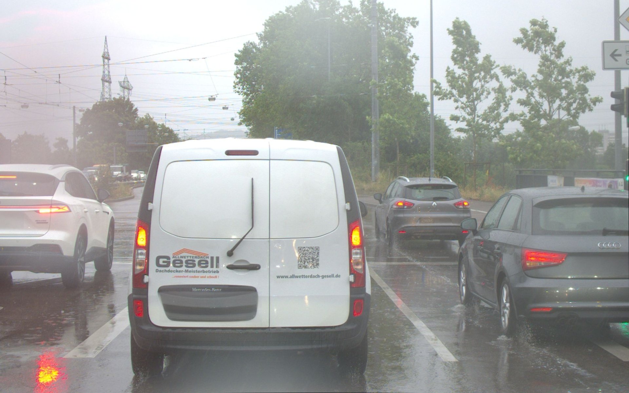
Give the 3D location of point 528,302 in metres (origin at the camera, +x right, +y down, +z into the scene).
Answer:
(1.88, 0.95, 9.77)

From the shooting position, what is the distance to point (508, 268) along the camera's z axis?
9.94 meters

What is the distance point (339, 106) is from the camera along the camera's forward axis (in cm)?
7648

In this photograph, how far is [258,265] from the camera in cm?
762

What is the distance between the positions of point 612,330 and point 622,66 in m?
14.3

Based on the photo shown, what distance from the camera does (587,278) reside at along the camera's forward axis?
9.73m

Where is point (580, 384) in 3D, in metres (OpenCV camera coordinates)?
(2.30, 1.64, 9.62)

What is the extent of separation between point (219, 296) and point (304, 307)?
0.58m

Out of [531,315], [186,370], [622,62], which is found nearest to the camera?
[186,370]

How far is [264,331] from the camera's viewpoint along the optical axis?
7.58 metres

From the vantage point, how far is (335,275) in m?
7.68

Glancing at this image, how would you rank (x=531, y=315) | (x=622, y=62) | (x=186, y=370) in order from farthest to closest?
1. (x=622, y=62)
2. (x=531, y=315)
3. (x=186, y=370)

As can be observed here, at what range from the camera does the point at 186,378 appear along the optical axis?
763cm

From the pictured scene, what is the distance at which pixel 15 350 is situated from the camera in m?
14.1

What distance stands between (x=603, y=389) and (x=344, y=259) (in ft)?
10.6

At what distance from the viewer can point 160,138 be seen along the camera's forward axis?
7.64m

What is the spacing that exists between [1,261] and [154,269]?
7237mm

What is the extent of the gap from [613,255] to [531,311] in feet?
2.81

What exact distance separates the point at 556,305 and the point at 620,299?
1.79ft

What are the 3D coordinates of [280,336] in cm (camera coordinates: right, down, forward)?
(-22, 97, 760)

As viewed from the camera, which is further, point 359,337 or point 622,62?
point 622,62

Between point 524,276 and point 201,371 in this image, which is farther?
point 524,276
